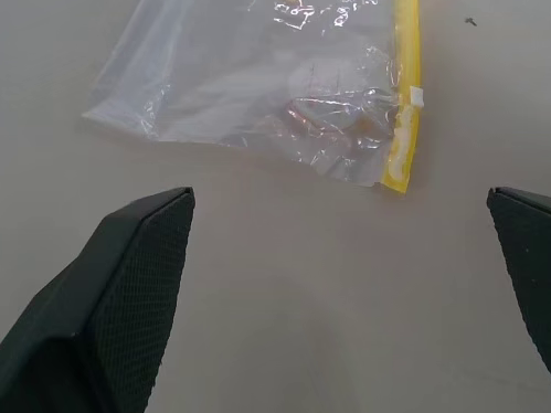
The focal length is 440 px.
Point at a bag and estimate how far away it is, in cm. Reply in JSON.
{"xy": [269, 40], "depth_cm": 21.8}
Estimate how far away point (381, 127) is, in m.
0.192
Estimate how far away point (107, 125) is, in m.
0.171
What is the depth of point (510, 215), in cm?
9.3
